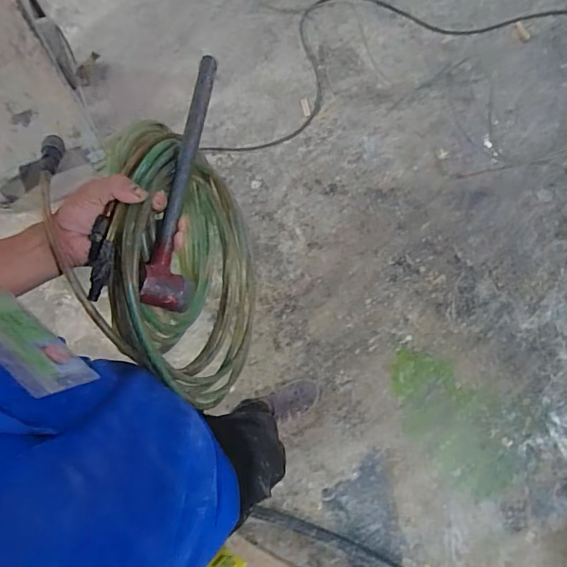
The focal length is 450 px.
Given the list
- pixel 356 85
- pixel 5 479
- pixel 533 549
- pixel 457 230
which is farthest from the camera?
pixel 356 85

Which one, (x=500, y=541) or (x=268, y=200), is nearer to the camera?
(x=500, y=541)

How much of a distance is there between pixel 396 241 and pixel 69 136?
1225 mm

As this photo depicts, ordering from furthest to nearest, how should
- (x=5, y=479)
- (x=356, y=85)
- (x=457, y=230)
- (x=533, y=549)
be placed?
(x=356, y=85) > (x=457, y=230) > (x=533, y=549) > (x=5, y=479)

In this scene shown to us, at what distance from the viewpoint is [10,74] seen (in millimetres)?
1440

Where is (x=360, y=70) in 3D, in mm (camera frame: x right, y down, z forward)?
(299, -827, 1791)

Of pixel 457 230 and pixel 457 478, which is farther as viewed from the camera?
pixel 457 230

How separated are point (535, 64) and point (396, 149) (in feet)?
2.167

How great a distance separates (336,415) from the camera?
1.411 meters

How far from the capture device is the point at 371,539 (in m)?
1.300

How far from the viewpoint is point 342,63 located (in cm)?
180.6

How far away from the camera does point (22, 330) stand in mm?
321

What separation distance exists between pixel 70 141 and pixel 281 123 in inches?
30.85

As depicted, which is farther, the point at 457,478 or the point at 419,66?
the point at 419,66

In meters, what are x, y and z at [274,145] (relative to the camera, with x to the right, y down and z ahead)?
(-0.035, -0.525, 1.748)

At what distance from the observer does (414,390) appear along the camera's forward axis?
4.737 feet

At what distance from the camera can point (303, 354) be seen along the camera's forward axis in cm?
148.6

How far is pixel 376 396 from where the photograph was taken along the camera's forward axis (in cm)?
142.4

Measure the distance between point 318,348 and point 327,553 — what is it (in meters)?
0.606

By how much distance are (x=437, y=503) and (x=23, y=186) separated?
1.852 meters

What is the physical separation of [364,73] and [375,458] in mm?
1415

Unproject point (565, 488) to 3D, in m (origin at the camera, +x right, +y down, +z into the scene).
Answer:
(0.854, 0.622, 1.344)

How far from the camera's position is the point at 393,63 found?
179.5 centimetres
